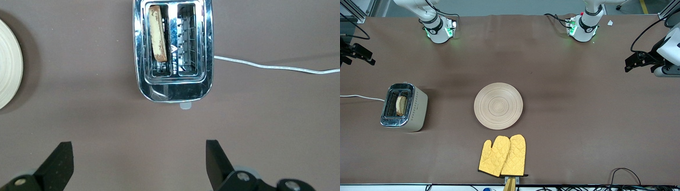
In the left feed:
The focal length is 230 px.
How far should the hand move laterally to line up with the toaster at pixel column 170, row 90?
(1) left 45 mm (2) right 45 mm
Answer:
(2)
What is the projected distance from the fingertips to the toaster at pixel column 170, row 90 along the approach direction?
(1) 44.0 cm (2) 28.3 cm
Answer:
(2)
